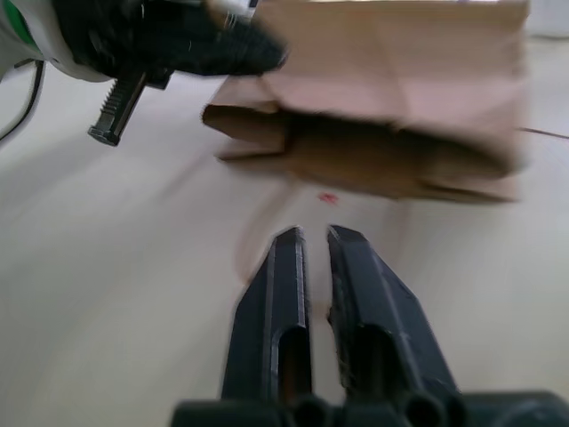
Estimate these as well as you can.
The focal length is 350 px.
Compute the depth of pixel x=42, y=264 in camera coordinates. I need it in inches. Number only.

8.6

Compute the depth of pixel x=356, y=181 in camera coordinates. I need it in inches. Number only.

9.0

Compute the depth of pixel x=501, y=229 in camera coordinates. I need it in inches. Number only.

7.5

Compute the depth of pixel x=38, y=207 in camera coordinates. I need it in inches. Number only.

10.3

